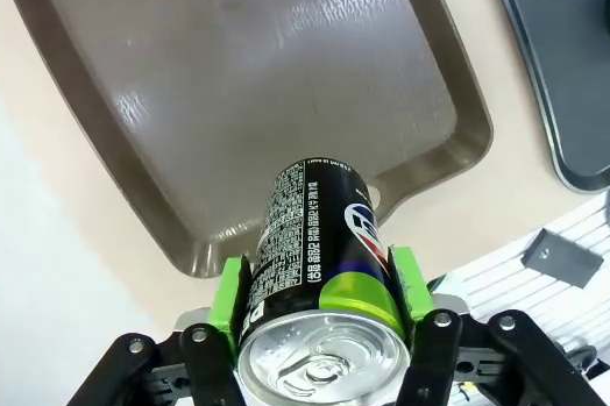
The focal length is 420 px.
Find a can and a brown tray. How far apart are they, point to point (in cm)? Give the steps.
Can: at (321, 333), depth ≈ 12.7 cm
Brown tray: at (241, 30), depth ≈ 30.3 cm
Difference in the image plane ≈ 15.5 cm
Depth difference = 30.3 - 12.7 = 17.6 cm
Straight-line distance = sqrt(difference in the image plane^2 + depth difference^2) = sqrt(15.5^2 + 17.6^2) = 23.5 cm
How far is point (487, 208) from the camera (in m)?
0.352
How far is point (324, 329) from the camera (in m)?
0.127
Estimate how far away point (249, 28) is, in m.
0.302
